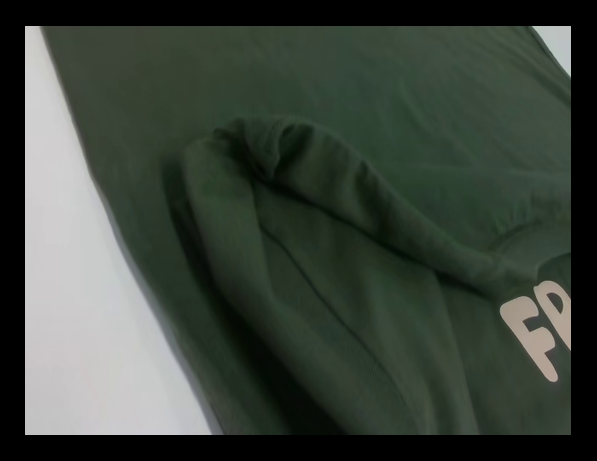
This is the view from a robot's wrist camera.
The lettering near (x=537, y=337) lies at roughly 29.4 cm from the camera.
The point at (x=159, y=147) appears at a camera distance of 24.8 cm.
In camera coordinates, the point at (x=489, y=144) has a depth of 39.3 cm.
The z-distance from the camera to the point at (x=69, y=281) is 19.4 cm.
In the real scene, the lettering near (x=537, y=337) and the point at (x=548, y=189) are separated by 13.6 cm, point to point.
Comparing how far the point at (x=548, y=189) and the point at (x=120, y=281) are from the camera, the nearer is the point at (x=120, y=281).
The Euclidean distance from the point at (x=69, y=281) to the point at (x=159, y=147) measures 8.2 cm.
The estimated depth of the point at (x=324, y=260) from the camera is 25.4 cm.
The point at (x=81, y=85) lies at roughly 24.9 cm from the camera.
